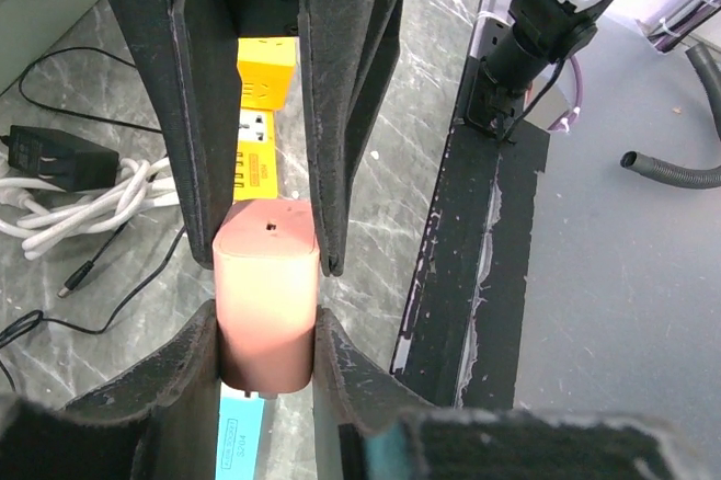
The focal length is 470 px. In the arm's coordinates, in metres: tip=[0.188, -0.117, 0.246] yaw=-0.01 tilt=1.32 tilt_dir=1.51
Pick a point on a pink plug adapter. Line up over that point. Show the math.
Pink plug adapter: at (265, 249)
Where the gripper would land: (273, 312)
Offset right in the image ~ -0.009 m
Offset up in the image ~ 0.004 m
Image right, in the arm's axes = (cos(yaw), sin(yaw)) = (cos(-0.01), sin(-0.01)) = (1.000, -0.010)
Image up, in the arm's axes = (-sin(yaw), cos(yaw)) = (0.010, 1.000)
Move = offset right * image right + offset up * image up = -0.009 * (1.000, -0.010) + 0.004 * (0.010, 1.000) = (-0.009, 0.004) m
Target = tip + move = (0.188, -0.117) + (-0.009, 0.004) = (0.179, -0.113) m
Length of the move = sqrt((-0.009)**2 + 0.004**2) = 0.010 m
Lined up before the move (within 0.02 m)? 0.010 < 0.02, so yes
